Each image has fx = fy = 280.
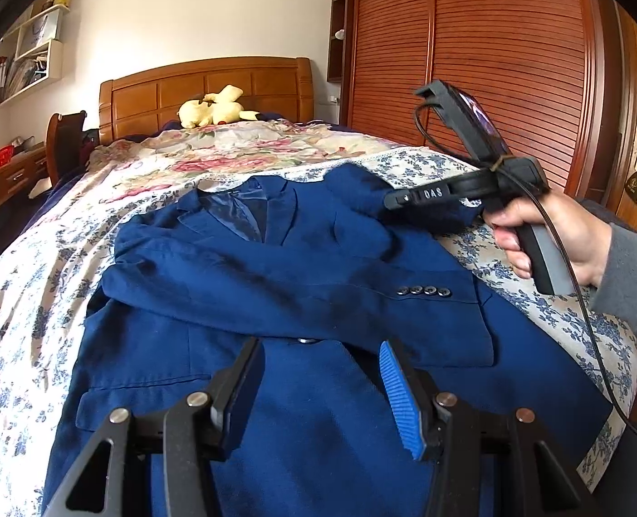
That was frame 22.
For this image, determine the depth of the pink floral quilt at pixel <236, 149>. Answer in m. 1.084
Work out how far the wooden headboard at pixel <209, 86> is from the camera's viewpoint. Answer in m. 1.429
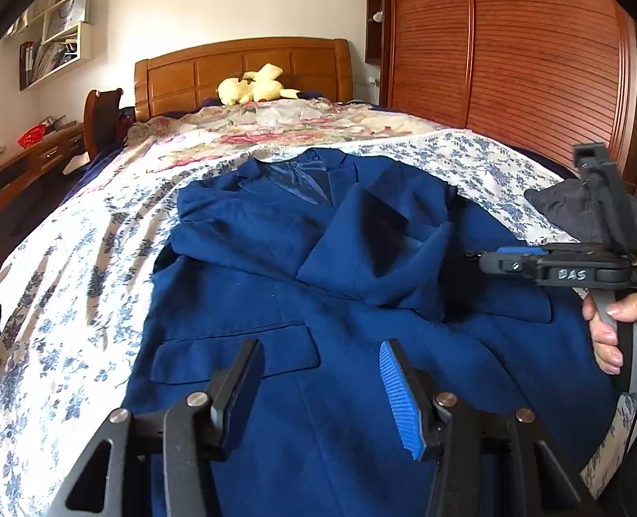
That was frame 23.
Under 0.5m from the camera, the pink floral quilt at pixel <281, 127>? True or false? false
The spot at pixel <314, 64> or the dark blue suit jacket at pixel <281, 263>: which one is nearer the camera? dark blue suit jacket at pixel <281, 263>
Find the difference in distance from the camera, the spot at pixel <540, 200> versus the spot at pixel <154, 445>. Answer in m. 0.345
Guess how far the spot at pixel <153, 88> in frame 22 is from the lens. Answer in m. 1.281
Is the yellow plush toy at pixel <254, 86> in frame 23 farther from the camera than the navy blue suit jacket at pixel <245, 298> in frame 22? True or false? true
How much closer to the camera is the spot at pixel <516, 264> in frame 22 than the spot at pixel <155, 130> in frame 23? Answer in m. 0.933
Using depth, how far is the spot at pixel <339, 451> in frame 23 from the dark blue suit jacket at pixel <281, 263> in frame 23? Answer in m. 0.196
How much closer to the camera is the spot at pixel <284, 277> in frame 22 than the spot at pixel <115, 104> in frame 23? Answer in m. 0.672
